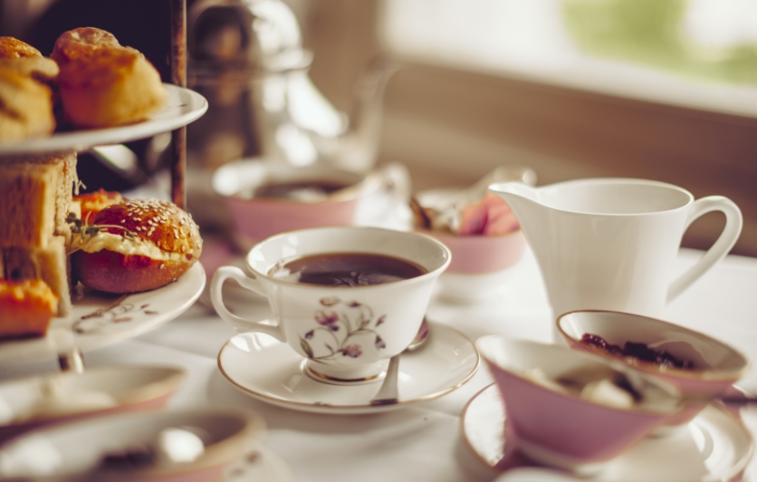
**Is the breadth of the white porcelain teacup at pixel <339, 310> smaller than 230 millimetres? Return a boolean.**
true

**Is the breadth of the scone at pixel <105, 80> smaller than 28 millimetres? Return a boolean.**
false

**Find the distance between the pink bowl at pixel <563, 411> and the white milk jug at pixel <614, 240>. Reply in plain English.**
Somewhere around 132 millimetres.

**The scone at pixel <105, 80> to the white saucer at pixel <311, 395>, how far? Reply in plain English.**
About 196 millimetres, straight-line.

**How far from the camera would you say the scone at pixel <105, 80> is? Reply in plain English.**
It's roughly 496 millimetres from the lens.

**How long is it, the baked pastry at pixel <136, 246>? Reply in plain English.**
I'd guess 72 millimetres.

